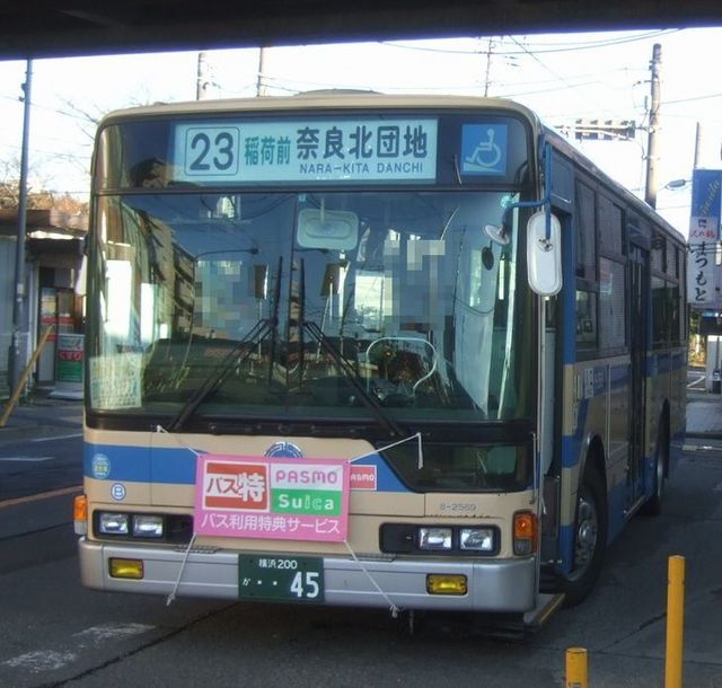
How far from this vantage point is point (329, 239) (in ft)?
18.8

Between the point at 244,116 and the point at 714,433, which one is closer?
the point at 244,116

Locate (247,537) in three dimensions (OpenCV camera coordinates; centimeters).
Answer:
(-61, 104, 571)

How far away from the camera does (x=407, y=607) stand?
5527mm

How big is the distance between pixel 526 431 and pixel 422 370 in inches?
24.7

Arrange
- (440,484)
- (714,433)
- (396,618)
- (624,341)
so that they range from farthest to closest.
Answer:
(714,433) → (624,341) → (396,618) → (440,484)

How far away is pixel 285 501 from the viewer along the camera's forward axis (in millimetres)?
5672

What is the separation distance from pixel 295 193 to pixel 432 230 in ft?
2.58

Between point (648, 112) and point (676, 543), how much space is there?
912 inches

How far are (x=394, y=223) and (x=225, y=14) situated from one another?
7.67 m

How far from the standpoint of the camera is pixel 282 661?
6.04 m

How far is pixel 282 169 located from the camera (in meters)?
5.86

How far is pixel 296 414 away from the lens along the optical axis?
5.70 meters

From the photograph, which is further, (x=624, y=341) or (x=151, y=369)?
(x=624, y=341)

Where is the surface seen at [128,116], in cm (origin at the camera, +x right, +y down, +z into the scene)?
(-132, -129, 603)

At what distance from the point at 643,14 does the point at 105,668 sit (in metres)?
8.56

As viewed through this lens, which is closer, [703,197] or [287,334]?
[287,334]

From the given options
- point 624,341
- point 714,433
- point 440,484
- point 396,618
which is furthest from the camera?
point 714,433

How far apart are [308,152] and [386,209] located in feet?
1.81

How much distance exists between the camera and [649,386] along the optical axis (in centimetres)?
988

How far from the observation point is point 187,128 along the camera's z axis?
19.6ft

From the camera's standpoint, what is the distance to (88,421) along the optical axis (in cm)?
600

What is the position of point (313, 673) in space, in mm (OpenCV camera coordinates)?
(-261, 1799, 5809)
